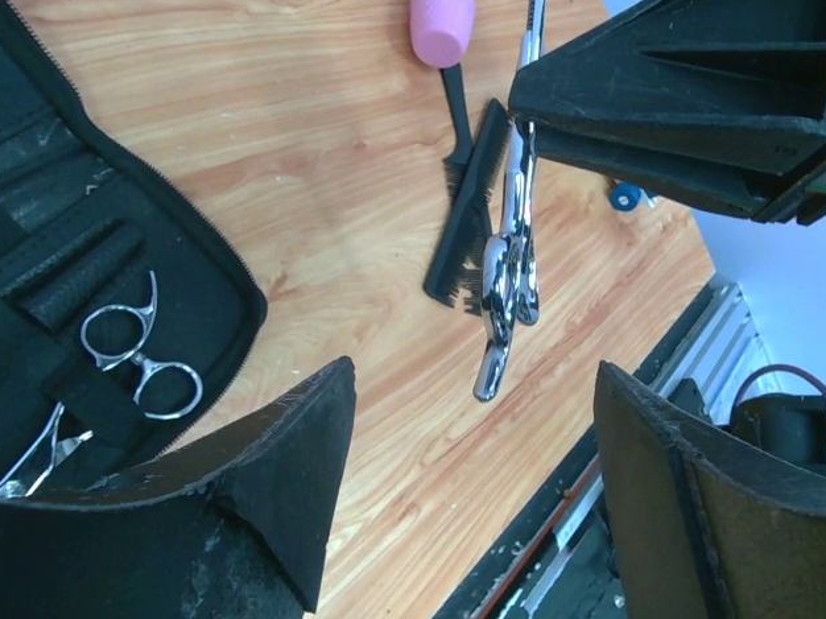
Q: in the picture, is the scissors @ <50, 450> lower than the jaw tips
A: yes
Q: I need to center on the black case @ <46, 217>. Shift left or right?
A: left
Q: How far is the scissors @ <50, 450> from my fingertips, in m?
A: 0.177
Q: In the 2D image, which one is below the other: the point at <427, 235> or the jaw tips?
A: the jaw tips
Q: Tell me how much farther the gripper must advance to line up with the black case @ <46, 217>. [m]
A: 0.093
